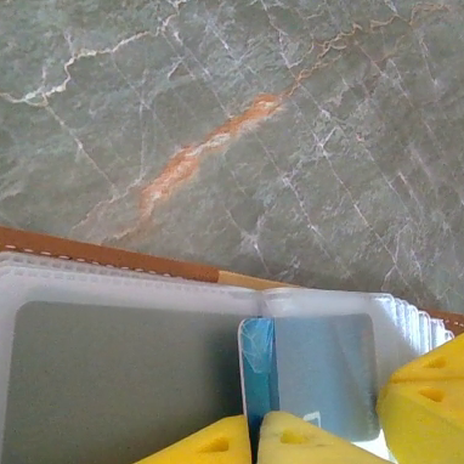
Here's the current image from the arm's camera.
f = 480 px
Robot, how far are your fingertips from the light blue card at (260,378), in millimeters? around 12 millimetres
